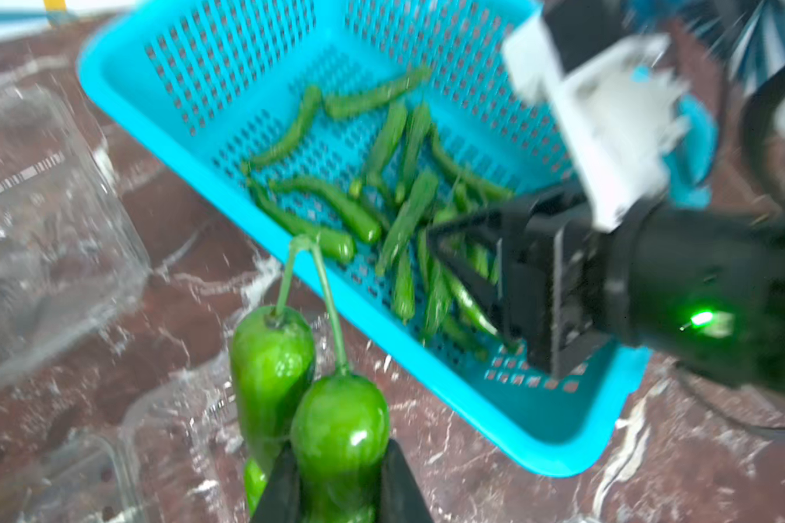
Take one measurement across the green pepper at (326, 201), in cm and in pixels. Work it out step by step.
Real size ≈ 9.2 cm
Edge pixels: (287, 179), (382, 232)
Size in the image = √((382 - 287)² + (232 - 179)²) = 109 px
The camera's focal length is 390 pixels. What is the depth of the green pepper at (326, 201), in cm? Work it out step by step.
Depth = focal length × real size / size in the image = 390 × 9.2 / 109 = 32.9 cm
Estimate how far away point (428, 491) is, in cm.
26.5
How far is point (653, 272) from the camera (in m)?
0.149
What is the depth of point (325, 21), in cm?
39.3
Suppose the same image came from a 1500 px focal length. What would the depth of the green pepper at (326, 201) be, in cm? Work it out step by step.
Depth = focal length × real size / size in the image = 1500 × 9.2 / 109 = 126.6 cm
